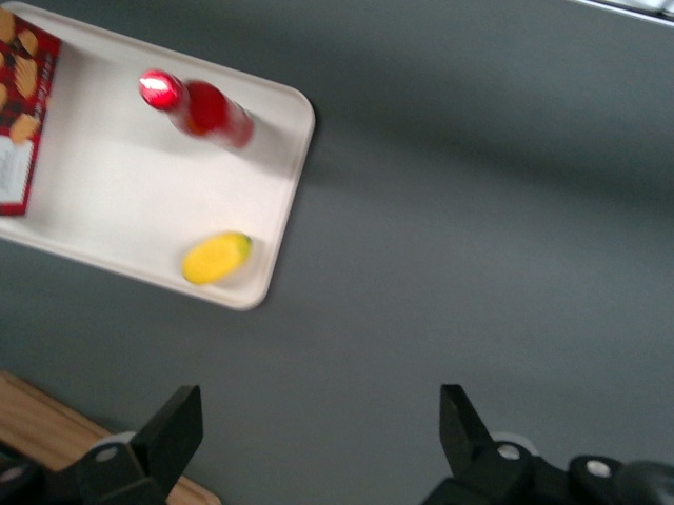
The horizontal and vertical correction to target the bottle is 10.6 cm to the left and 14.7 cm up.
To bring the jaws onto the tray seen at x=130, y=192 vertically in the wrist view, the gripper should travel 8.4 cm up.
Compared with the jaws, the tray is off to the left.
